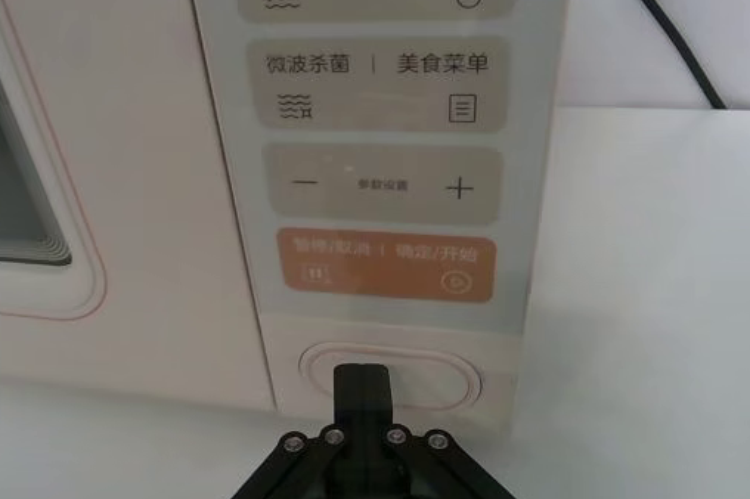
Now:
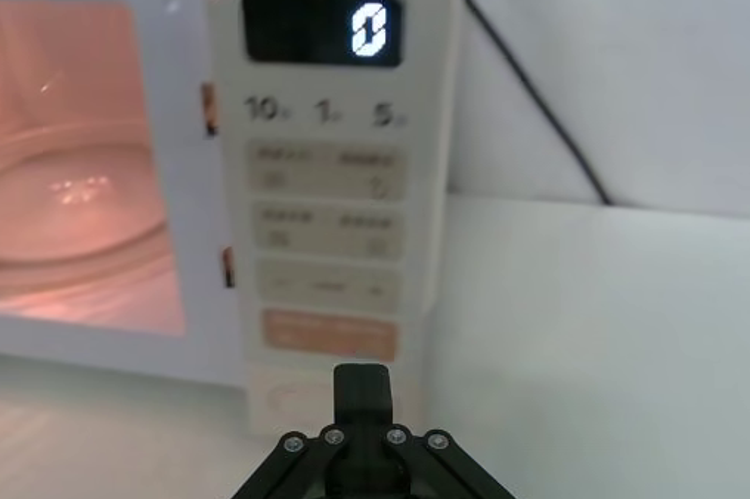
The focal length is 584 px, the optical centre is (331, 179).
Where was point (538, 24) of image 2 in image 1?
out of view
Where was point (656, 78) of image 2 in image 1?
out of view
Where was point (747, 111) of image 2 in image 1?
out of view
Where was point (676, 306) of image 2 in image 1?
out of view
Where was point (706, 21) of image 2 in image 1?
out of view
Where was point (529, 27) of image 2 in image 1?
out of view
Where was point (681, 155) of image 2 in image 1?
out of view
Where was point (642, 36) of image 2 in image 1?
out of view
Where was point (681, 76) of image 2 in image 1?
out of view
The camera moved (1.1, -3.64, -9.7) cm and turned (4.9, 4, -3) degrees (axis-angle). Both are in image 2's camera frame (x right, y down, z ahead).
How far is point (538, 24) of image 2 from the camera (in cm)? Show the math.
Same point in image 1: out of view, so can't triangulate
Estimated depth ≈ 29.8 cm
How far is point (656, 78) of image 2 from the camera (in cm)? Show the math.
Same point in image 1: out of view, so can't triangulate
Estimated depth ≈ 29.7 cm
